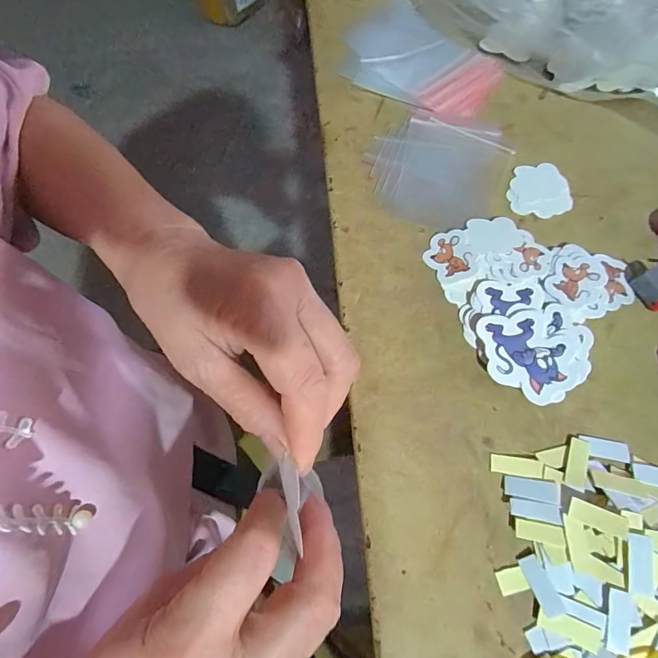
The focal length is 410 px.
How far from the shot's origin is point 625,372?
25.8cm

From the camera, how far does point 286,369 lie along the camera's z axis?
161 mm

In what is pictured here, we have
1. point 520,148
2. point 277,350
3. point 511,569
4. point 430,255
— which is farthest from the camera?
point 520,148

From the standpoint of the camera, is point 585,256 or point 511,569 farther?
point 585,256

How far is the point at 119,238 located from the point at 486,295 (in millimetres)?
222

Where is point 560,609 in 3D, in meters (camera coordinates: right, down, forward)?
(0.119, 0.144, 0.209)

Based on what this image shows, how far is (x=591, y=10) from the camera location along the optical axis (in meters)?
0.351

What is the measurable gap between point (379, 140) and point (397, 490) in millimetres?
257

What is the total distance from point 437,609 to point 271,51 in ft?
5.136

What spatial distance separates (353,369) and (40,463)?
0.171 meters

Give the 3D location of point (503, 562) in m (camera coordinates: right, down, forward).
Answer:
(0.096, 0.128, 0.223)

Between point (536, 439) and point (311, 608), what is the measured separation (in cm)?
16.4

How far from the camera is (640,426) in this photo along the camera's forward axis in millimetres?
244

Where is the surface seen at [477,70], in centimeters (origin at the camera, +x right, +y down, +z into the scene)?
(12.6, -21.8, 34.2)

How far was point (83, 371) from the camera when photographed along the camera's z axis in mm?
251

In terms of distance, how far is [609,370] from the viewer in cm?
25.7

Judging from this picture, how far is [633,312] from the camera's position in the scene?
0.271 meters

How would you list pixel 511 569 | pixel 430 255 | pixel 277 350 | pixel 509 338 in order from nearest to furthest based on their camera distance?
pixel 277 350 → pixel 511 569 → pixel 509 338 → pixel 430 255

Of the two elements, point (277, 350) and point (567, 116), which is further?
point (567, 116)

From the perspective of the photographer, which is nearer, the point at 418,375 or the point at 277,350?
the point at 277,350

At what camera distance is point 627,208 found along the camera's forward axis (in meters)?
0.301

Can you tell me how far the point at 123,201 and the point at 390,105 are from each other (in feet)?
0.748

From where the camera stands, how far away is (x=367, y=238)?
0.297 metres
